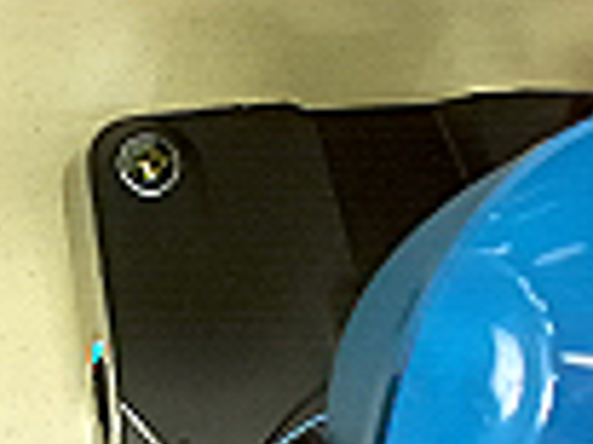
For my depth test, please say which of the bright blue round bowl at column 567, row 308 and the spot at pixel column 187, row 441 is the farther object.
the spot at pixel column 187, row 441
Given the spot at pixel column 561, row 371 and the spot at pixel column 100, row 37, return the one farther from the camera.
the spot at pixel column 100, row 37
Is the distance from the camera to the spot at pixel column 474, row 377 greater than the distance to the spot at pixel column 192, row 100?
no
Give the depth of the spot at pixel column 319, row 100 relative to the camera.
34.7 in
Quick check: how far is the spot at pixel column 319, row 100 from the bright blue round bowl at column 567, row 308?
28.7 in
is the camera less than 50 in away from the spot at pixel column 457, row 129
yes
